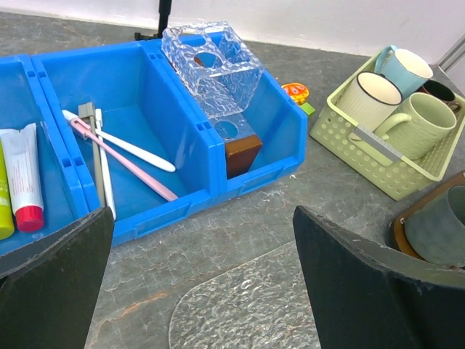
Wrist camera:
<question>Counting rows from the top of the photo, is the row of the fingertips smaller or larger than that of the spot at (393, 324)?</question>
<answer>The row number is smaller for the fingertips.</answer>
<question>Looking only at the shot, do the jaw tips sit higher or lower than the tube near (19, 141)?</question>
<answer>The jaw tips are lower in the shot.</answer>
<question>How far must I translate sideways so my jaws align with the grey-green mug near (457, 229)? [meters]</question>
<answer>0.311 meters to the right, more or less.</answer>
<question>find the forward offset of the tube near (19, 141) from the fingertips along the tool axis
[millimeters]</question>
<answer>I'd say 217 millimeters.</answer>
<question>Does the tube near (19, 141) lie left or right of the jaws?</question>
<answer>Left for the tube near (19, 141).</answer>
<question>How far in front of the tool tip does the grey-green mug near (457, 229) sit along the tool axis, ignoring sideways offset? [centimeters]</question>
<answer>About 11.0 centimeters.</answer>
